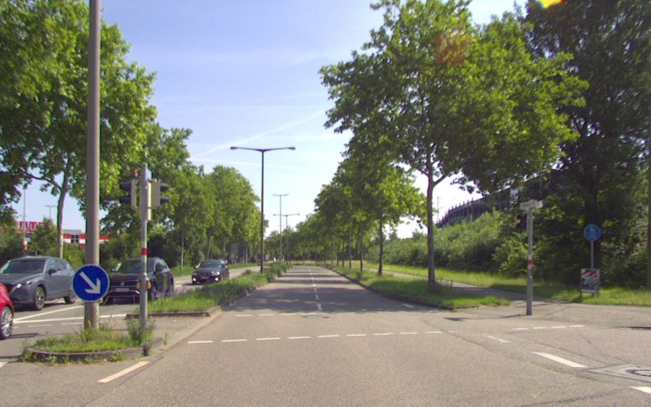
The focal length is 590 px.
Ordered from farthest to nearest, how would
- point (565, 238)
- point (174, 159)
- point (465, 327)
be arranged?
point (174, 159), point (565, 238), point (465, 327)

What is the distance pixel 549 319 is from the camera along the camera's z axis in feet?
58.2

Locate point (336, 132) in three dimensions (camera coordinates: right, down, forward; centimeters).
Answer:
(41, -298, 2614)

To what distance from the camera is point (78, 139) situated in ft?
87.0

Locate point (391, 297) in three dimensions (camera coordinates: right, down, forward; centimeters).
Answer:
(282, 399, 2581)

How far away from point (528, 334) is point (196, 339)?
25.9 ft

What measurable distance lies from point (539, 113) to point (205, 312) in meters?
15.1

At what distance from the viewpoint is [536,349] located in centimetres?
1125

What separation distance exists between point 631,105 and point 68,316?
86.9ft

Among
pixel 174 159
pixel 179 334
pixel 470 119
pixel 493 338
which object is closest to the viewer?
pixel 179 334

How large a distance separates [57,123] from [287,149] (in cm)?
2076

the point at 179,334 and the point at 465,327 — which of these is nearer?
the point at 179,334

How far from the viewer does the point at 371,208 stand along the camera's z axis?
139 feet

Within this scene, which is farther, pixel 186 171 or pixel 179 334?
pixel 186 171

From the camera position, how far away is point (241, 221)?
73505mm

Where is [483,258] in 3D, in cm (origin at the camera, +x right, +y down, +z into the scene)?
(1429, 494, 5521)

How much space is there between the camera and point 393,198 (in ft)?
138

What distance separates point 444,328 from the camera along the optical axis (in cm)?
1487

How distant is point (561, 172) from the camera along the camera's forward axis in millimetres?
30361

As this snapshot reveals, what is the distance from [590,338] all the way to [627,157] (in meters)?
19.5

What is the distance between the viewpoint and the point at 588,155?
2962 cm

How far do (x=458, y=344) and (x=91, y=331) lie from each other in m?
7.61

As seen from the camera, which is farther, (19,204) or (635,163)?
(635,163)
